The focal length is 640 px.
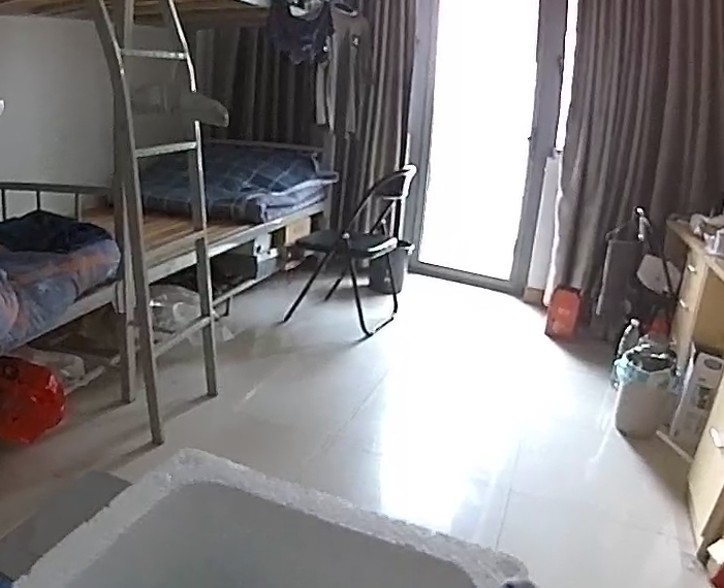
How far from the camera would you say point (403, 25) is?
3.456 meters

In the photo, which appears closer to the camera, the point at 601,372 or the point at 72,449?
the point at 72,449

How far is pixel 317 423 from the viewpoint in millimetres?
2122

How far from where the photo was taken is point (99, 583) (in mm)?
217

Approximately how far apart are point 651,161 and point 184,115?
2572 millimetres

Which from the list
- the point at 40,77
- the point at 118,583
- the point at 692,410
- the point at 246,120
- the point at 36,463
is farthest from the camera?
the point at 246,120

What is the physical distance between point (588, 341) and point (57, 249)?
8.601ft

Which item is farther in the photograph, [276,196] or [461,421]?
[276,196]

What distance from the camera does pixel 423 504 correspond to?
1.772 meters

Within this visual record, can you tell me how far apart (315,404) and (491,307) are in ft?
5.312

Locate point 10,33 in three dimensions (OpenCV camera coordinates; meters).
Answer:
(-1.479, -1.252, 2.363)

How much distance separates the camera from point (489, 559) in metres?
0.242

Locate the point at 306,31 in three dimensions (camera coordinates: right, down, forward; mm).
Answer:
(-210, -1216, 2736)

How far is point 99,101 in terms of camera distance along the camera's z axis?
303.2 centimetres

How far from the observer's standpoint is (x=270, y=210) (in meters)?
3.082

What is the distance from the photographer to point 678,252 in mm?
2929

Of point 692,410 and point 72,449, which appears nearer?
point 72,449

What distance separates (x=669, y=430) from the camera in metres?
2.297

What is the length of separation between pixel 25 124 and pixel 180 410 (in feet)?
5.232

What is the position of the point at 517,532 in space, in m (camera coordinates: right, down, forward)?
(0.468, 0.662, 1.697)

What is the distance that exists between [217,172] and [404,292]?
121.8 cm

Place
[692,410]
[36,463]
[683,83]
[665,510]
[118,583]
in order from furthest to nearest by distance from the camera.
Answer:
1. [683,83]
2. [692,410]
3. [665,510]
4. [36,463]
5. [118,583]

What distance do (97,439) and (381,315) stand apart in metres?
1.662
